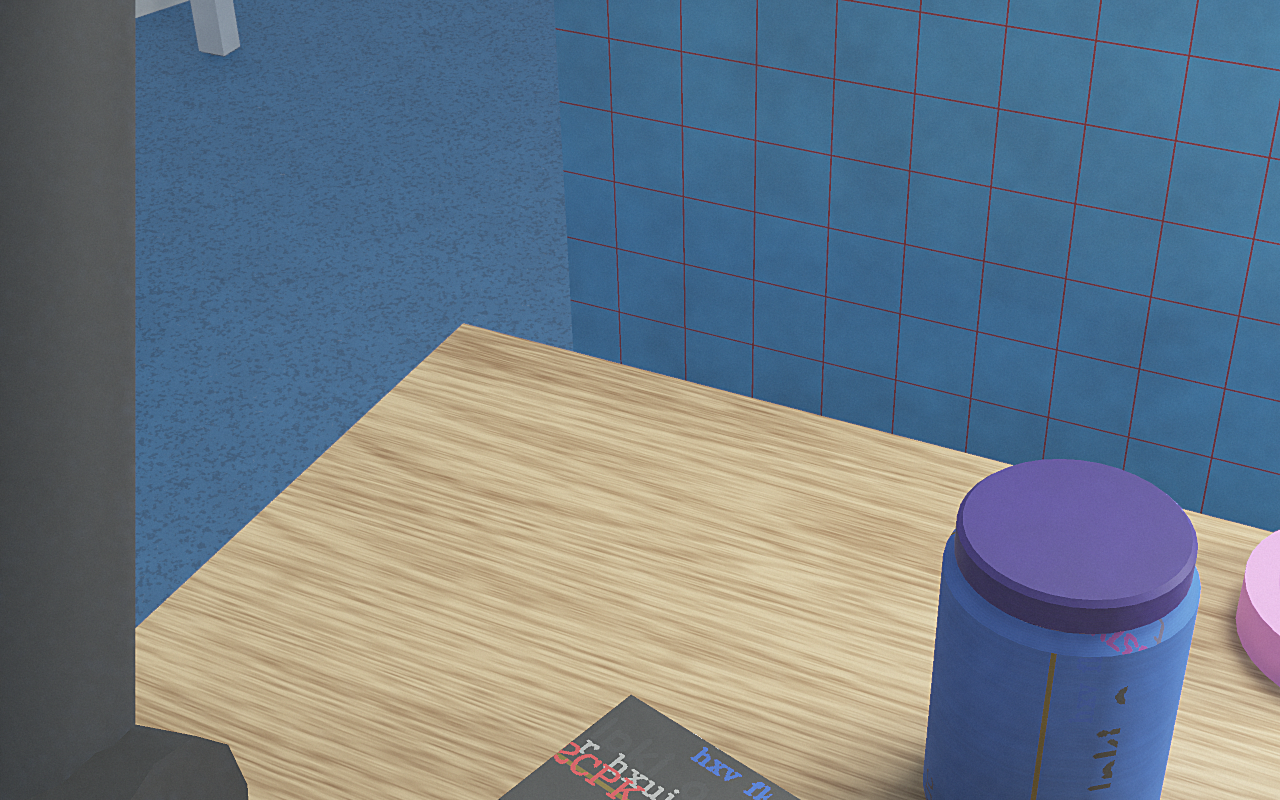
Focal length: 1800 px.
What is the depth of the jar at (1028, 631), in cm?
60.5
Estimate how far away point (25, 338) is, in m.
0.412
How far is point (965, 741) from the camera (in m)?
0.642
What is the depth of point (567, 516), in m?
0.847
